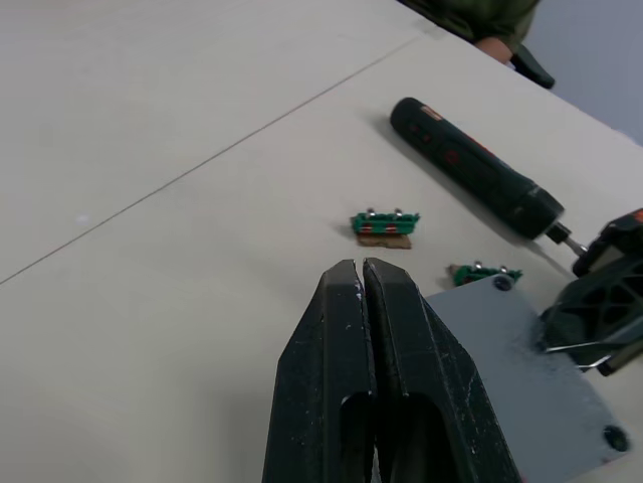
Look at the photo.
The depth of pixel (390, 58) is 0.473 metres.
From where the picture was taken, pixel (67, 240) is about 0.210 metres away.
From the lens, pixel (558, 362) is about 0.137 metres away.
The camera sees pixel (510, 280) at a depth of 0.163 metres.
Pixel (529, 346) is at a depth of 0.139 metres.
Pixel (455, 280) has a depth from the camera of 0.272 metres.
